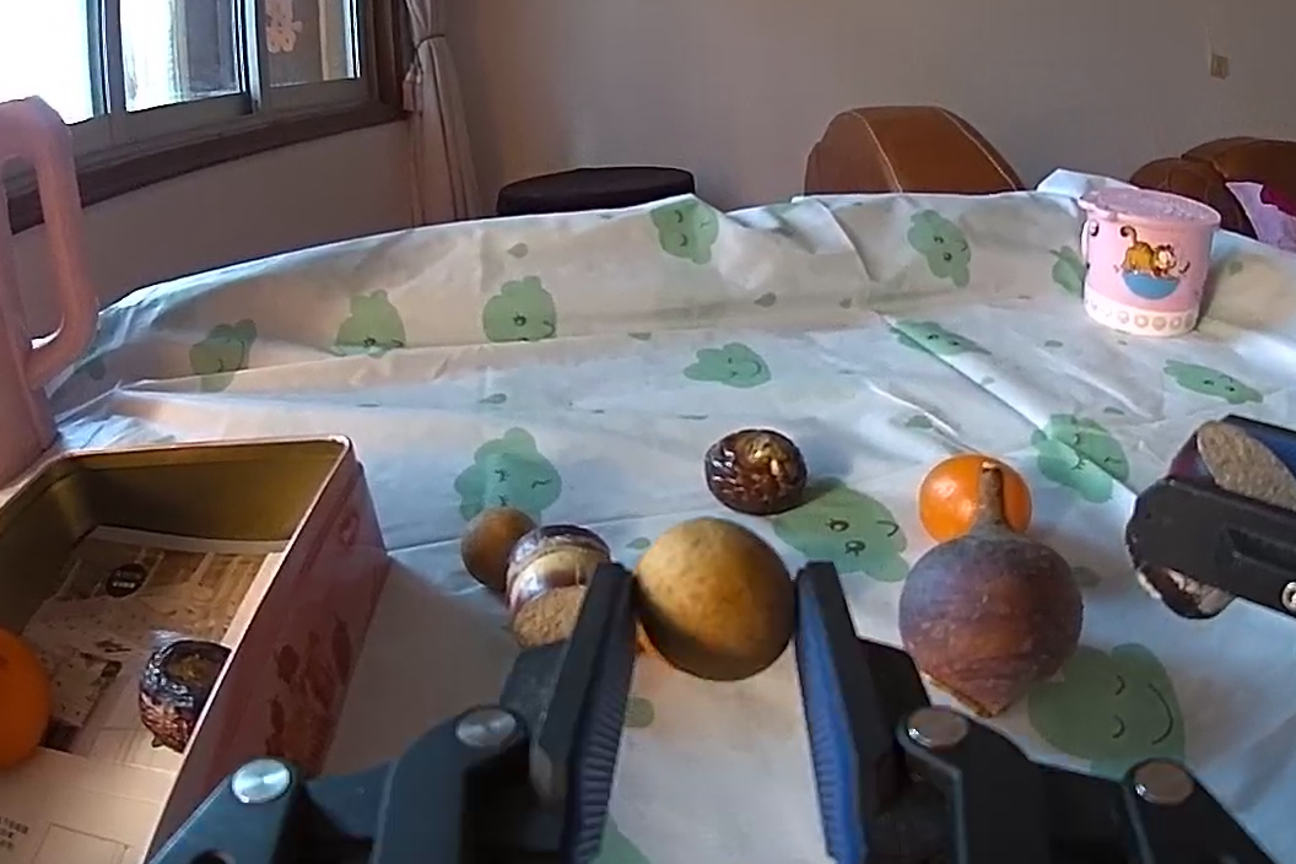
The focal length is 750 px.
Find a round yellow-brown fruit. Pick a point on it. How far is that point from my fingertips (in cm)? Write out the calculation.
Where the fingertips would meet: pixel (712, 591), depth ≈ 13.1 cm
Round yellow-brown fruit: pixel (718, 605), depth ≈ 10.8 cm
Forward = object depth − fingertip depth = 10.8 − 13.1 = -2.3 cm
Right of the fingertips ≈ 0.1 cm
Down from the fingertips ≈ -0.4 cm
Distance = √(forward² + right² + down²) = √((-2.3)² + 0.1² + (-0.4)²) = 2.3 cm
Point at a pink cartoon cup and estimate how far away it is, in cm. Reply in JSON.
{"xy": [1148, 244], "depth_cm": 41.5}
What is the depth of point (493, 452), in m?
0.31
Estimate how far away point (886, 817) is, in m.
0.07
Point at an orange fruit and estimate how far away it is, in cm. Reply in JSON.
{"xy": [950, 495], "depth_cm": 23.6}
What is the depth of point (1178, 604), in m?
0.13
